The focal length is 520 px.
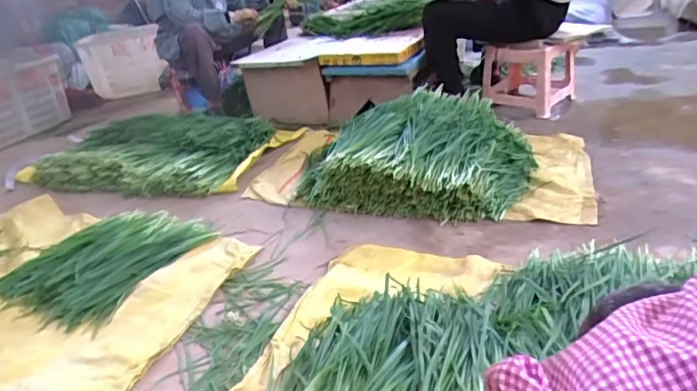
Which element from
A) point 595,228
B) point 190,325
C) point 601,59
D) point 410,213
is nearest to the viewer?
point 190,325

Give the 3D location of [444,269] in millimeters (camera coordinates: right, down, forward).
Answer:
(211, 163, 1127)

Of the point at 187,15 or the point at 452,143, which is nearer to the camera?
the point at 452,143

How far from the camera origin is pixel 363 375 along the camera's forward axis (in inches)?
29.79

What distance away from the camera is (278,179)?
1629 millimetres

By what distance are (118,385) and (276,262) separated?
421 millimetres

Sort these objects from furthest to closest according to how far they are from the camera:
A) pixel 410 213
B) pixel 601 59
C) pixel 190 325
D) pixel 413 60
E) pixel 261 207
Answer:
pixel 601 59 → pixel 413 60 → pixel 261 207 → pixel 410 213 → pixel 190 325

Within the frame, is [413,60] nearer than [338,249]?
No

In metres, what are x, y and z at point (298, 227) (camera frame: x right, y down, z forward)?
(-0.132, 0.086, 1.357)

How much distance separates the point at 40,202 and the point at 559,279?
4.792 feet

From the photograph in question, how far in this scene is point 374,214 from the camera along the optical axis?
1.370 metres

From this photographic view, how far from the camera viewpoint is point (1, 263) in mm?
1347

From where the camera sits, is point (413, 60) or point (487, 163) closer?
point (487, 163)

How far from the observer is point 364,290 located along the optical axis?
3.520 ft

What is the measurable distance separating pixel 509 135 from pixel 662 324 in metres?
1.276

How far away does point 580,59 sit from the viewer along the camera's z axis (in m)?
2.374

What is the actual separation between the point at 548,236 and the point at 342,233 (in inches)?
19.40

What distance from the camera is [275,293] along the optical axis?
43.76 inches

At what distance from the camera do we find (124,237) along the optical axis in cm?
131.5

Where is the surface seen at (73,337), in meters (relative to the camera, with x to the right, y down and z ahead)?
(-0.569, 0.293, 1.066)

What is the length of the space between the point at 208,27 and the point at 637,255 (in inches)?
66.49

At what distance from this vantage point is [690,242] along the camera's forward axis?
1118mm

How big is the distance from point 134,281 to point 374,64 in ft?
3.453
